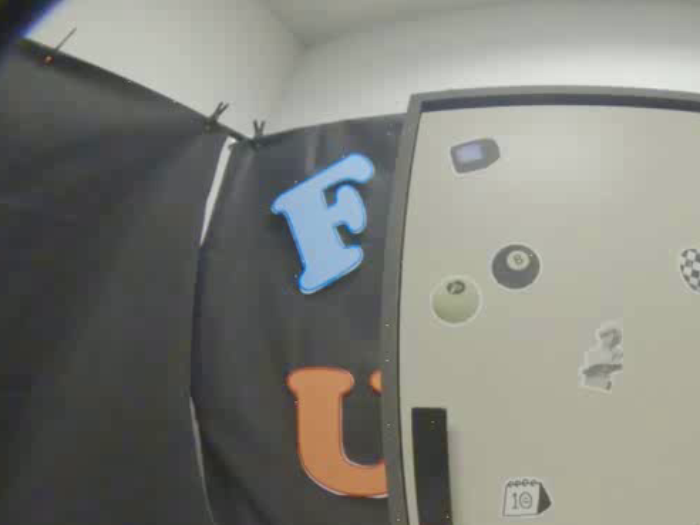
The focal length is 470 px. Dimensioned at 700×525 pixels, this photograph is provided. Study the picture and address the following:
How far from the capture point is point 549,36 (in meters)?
1.576

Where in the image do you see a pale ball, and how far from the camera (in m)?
[455, 300], 0.406 m

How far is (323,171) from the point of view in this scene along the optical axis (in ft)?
4.308

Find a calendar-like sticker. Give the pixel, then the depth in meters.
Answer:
[525, 497], 0.326 meters

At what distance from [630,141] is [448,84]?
1438 millimetres

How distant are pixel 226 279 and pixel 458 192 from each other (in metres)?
1.015

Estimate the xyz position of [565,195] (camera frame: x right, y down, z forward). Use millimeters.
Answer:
(191, -77, 398)

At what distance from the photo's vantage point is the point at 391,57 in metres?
1.877

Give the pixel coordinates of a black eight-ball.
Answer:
(517, 266)

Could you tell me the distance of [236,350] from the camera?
49.29 inches

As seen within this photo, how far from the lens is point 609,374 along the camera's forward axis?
1.079 feet

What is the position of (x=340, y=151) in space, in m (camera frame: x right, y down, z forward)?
(-0.052, -0.360, 1.325)

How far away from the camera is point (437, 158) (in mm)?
467

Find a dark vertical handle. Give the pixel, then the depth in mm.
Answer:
[430, 473], 354 mm

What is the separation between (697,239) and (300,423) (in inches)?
40.05

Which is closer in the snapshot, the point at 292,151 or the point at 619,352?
the point at 619,352

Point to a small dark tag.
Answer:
[475, 155]

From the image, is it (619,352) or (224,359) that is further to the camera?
(224,359)

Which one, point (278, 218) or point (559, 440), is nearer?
point (559, 440)

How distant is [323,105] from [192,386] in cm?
129.9

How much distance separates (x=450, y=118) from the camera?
48.1 cm

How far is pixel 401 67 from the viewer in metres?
1.824
